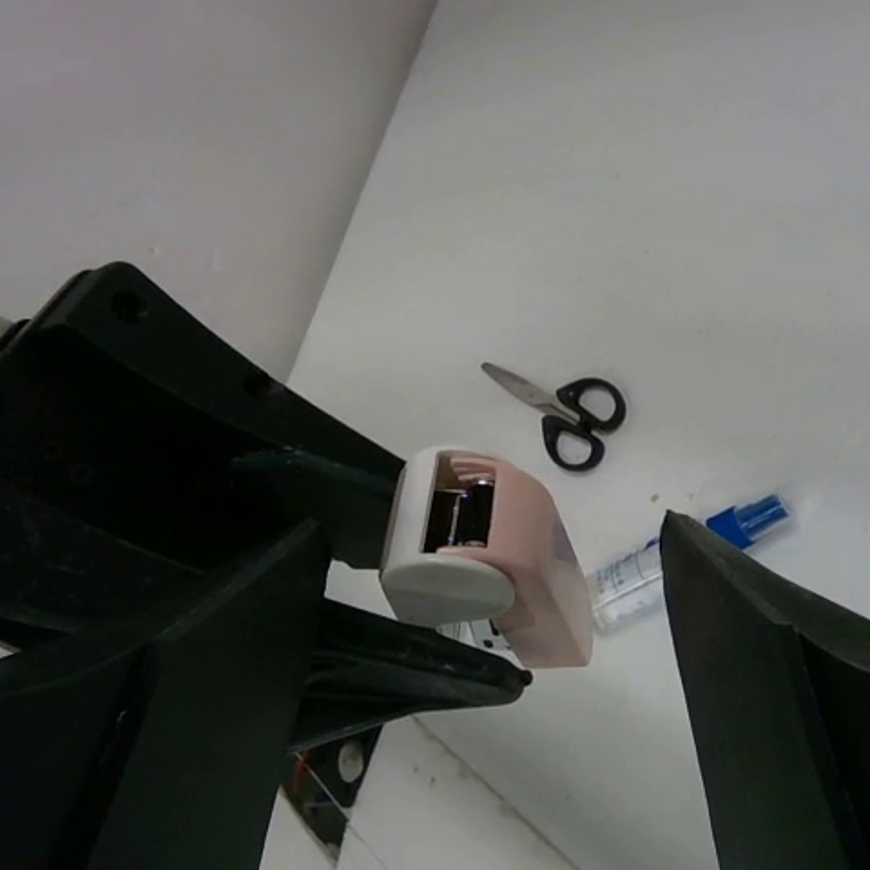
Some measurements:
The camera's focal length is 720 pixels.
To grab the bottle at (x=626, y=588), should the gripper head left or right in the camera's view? Right.
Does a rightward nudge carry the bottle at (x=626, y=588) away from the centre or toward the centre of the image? Away from the centre.
